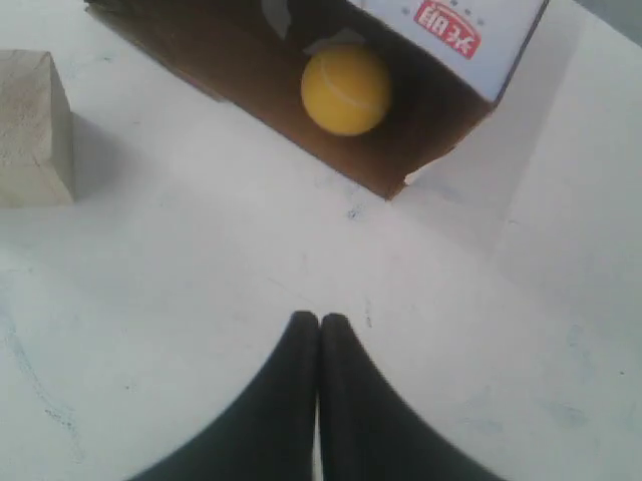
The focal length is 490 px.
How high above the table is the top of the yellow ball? 50mm.
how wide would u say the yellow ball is 56mm.
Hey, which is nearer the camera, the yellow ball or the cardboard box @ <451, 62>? The cardboard box.
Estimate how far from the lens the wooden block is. 223mm.
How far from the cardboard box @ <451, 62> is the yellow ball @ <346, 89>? 92mm.
